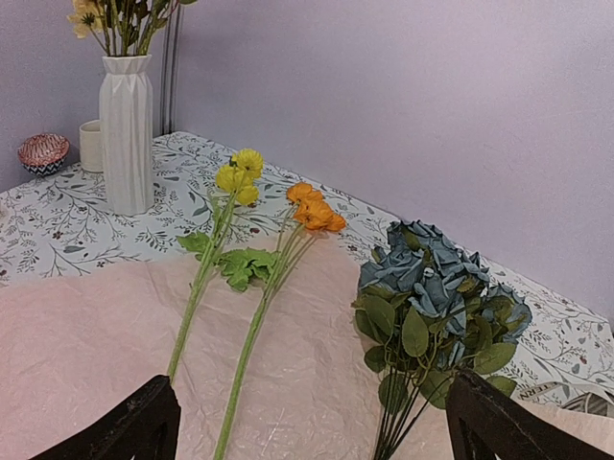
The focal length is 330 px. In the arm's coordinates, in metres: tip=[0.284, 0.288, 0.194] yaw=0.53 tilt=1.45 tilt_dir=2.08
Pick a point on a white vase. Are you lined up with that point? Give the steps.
White vase: at (127, 91)
Going straight down, the gripper lands: below the image
Offset right in the image ≈ -0.243 m
Offset up in the image ≈ 0.350 m
Image right, in the arm's axes = (cos(yaw), sin(yaw)) = (cos(0.53), sin(0.53)) = (0.863, 0.506)
Image up, in the arm's axes = (-sin(yaw), cos(yaw)) = (-0.506, 0.863)
Move = offset right · image right + offset up · image up = -0.243 · (0.863, 0.506) + 0.350 · (-0.506, 0.863) = (-0.387, 0.179) m
Goal = tip + move = (0.284, 0.288) + (-0.387, 0.179) = (-0.103, 0.467) m
Length of the move = √((-0.387)² + 0.179²) = 0.426 m
Lined up (within 0.02 m)? 0.426 ≥ 0.02, so no
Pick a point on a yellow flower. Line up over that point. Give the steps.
Yellow flower: at (247, 158)
Going straight down, the gripper lands: below the image
Offset right in the image ≈ -0.077 m
Offset up in the image ≈ 0.407 m
Image right, in the arm's axes = (cos(yaw), sin(yaw)) = (cos(0.53), sin(0.53)) = (0.863, 0.506)
Image up, in the arm's axes = (-sin(yaw), cos(yaw)) = (-0.506, 0.863)
Move = offset right · image right + offset up · image up = -0.077 · (0.863, 0.506) + 0.407 · (-0.506, 0.863) = (-0.272, 0.312) m
Goal = tip + move = (0.284, 0.288) + (-0.272, 0.312) = (0.012, 0.600) m
Length of the move = √((-0.272)² + 0.312²) = 0.414 m
Already lined up (within 0.02 m)? 0.414 ≥ 0.02, so no
